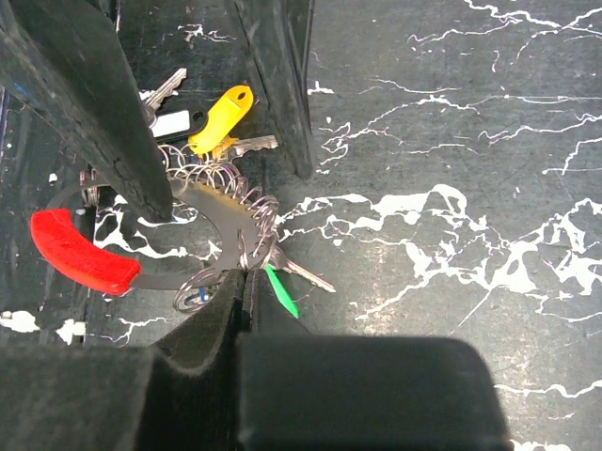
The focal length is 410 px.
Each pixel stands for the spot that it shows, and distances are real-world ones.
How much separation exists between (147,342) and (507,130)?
23.7 centimetres

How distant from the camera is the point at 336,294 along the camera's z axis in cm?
22.8

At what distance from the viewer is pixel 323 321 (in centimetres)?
22.6

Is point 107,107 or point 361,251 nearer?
point 107,107

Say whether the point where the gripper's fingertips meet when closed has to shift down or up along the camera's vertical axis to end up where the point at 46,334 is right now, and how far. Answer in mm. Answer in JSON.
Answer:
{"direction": "down", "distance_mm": 47}

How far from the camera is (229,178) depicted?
0.774 ft

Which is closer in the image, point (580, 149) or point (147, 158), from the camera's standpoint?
point (147, 158)

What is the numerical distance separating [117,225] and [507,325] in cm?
22.6

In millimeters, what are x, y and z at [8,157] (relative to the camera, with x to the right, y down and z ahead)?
(-187, -44, 245)

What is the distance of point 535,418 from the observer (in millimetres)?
218

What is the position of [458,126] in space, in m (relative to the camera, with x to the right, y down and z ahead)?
(0.089, -0.056, 0.239)

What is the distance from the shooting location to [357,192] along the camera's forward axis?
9.27 inches

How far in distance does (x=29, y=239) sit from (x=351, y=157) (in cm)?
20.3

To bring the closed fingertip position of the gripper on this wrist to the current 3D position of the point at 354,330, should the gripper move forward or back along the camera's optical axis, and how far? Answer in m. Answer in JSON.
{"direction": "forward", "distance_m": 0.078}

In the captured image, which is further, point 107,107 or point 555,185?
point 555,185

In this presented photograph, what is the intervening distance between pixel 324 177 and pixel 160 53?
131 mm

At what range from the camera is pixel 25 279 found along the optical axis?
236mm

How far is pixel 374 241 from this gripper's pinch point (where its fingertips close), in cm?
10.4

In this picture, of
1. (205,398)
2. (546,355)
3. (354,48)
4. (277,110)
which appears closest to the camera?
(205,398)

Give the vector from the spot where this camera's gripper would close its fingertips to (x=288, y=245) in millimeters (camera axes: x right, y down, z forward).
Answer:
(12, -8, 84)

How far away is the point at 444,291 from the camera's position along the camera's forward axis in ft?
0.745

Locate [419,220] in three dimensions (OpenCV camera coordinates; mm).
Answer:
(65, -3, 233)

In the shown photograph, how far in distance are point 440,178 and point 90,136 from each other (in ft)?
0.626

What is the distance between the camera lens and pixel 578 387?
21.9 centimetres

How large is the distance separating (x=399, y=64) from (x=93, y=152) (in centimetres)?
20.0

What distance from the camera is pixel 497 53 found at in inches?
9.63

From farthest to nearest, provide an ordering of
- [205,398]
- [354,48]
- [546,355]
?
1. [354,48]
2. [546,355]
3. [205,398]
